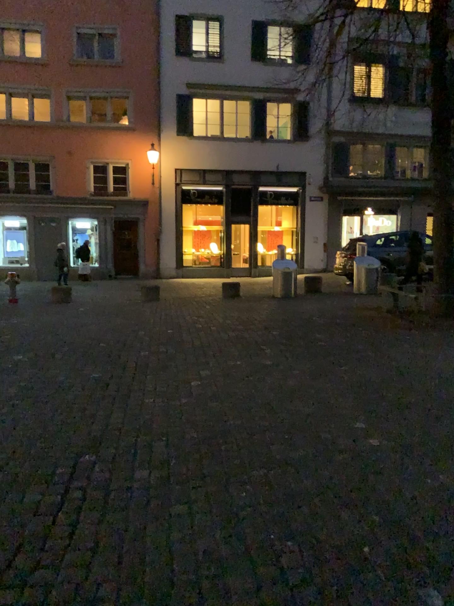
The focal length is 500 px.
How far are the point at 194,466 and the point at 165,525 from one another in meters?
0.58

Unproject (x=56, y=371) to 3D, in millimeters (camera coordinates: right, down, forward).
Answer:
(-1595, 709, 4719)

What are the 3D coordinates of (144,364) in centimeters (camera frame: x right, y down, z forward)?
(-81, 68, 497)

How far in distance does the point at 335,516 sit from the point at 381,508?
232 mm

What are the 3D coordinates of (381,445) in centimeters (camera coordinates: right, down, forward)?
(95, 91, 308)

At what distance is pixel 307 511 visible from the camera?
233 cm

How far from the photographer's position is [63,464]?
285 cm

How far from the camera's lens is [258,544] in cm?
209

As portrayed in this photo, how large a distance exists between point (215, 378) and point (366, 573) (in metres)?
2.71

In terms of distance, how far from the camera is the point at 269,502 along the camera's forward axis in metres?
2.42

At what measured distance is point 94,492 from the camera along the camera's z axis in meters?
2.54

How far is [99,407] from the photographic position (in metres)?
3.79

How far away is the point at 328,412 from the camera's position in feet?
12.0

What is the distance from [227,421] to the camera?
3488 mm

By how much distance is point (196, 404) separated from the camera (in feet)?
12.6

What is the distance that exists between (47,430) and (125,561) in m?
1.56

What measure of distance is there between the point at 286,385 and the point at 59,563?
2.62 m
